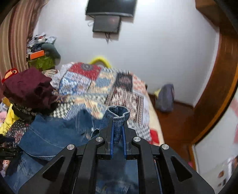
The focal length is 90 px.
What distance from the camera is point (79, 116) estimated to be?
341 millimetres

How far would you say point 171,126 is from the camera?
109.6cm

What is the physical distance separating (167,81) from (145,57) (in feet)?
1.97

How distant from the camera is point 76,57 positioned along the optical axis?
1.41 meters

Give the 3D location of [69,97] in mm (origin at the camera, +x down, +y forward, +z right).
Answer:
(-11, 484, -266)

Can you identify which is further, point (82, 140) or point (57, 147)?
point (82, 140)

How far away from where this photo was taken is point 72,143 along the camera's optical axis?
10.29 inches

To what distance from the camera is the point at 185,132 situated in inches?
39.94

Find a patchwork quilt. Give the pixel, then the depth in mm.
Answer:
(104, 83), 666 mm

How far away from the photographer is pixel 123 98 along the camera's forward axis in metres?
0.57

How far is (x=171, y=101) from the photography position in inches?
50.68

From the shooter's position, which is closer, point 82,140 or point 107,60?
point 82,140

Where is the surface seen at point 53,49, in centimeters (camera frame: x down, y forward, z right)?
(-88.0, 119.7, -112.6)

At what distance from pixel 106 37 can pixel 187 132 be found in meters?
1.91

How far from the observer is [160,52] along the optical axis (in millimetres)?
1175

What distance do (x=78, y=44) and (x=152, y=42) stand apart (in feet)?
3.92

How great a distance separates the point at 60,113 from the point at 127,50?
1.27m

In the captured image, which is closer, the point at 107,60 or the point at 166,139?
the point at 166,139
